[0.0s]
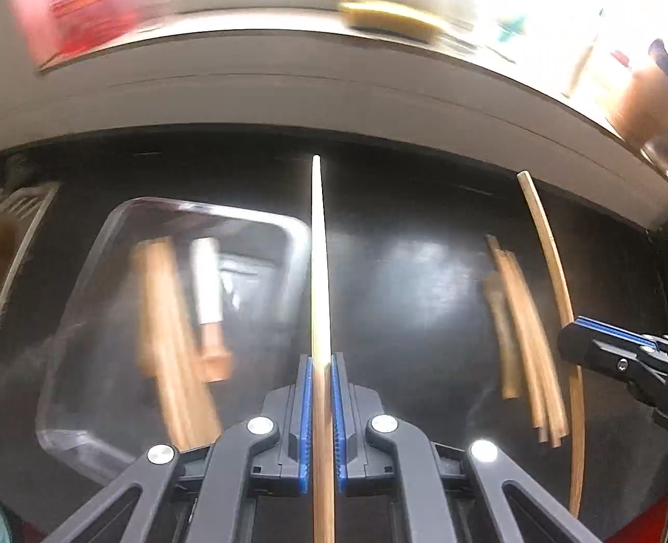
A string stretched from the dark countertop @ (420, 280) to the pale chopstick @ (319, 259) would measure 20.7 centimetres.
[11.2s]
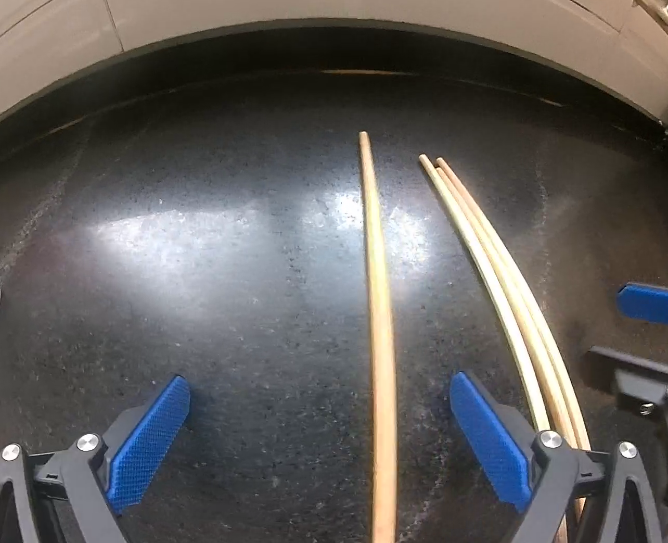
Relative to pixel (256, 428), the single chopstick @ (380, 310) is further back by 2.2 centimetres.
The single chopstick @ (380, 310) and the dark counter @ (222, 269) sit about 6.8 centimetres from each other.
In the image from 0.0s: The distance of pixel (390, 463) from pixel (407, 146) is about 38.2 centimetres.
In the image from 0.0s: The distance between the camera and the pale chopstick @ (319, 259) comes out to 15.3 centimetres.
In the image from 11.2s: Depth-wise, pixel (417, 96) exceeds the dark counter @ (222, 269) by 6.6 centimetres.
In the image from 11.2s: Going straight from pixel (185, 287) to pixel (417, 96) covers 19.3 centimetres.
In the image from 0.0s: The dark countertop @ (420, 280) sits 33.4 centimetres from the camera.
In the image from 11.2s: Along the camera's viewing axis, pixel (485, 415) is 8.0 centimetres out.
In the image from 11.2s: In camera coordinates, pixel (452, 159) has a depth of 17.0 centimetres.
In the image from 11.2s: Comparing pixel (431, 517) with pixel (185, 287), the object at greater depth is pixel (185, 287).
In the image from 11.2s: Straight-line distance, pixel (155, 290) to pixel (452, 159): 17.1 centimetres.
